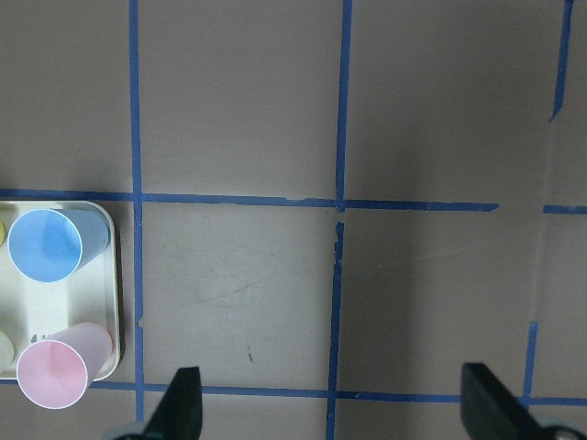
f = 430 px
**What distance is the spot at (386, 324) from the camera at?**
Depth: 519 mm.

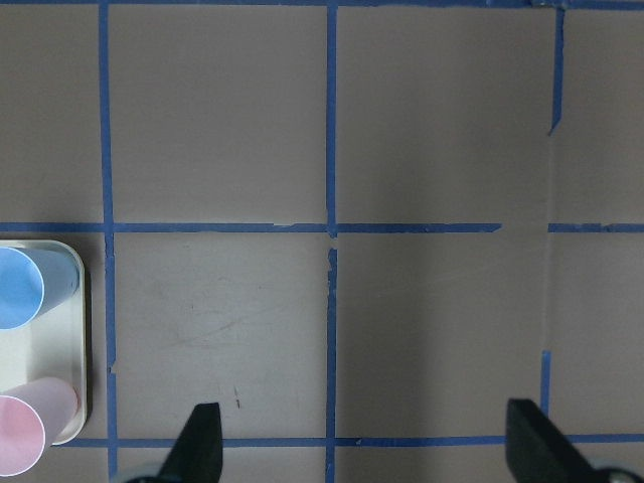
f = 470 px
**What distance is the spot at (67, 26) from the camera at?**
Depth: 482 mm.

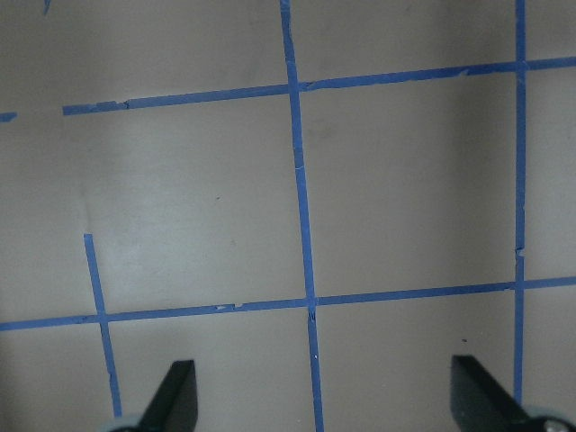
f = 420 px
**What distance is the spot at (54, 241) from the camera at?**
Depth: 479 mm.

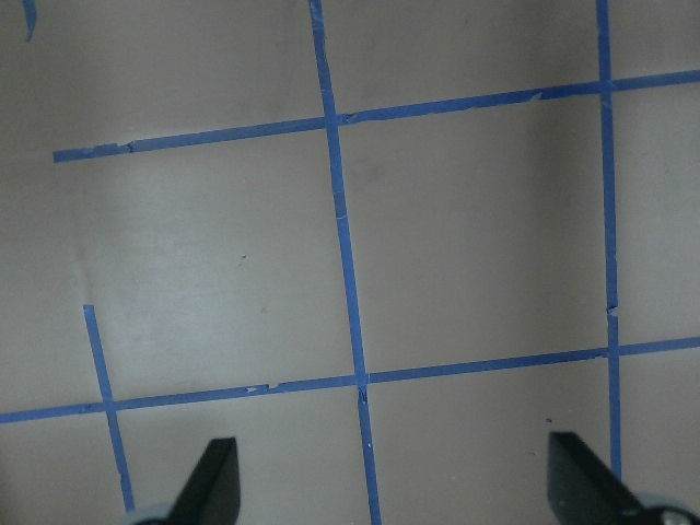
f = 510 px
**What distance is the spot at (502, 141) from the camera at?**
Depth: 447 mm.

